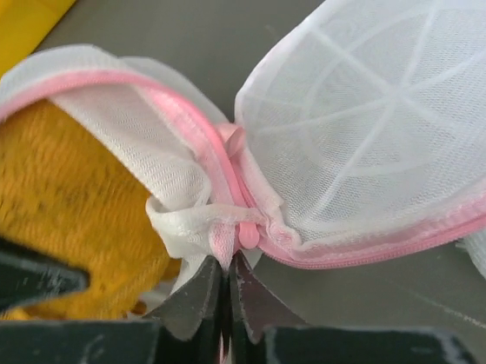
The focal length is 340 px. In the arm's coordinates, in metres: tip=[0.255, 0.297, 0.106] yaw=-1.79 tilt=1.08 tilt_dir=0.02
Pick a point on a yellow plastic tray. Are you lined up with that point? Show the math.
Yellow plastic tray: pixel (4, 30)
Where the gripper would land if lowered straight down: (283, 260)
Gap right in the picture: about -0.249 m
Gap up in the picture: about 0.211 m
Picture right, in the arm's axes = (cos(yaw), sin(yaw)) = (cos(-1.79), sin(-1.79)) = (-0.217, -0.976)
Picture up, in the arm's axes = (-sin(yaw), cos(yaw)) = (0.976, -0.217)
Move = gap right * picture right + gap up * picture up = -0.249 * (-0.217, -0.976) + 0.211 * (0.976, -0.217) = (0.260, 0.197) m
Goal = tip + move = (0.255, 0.297) + (0.260, 0.197) = (0.515, 0.494) m
Length of the move = sqrt(0.260^2 + 0.197^2) = 0.326 m
Lined up (within 0.02 m)? 0.326 >= 0.02, so no
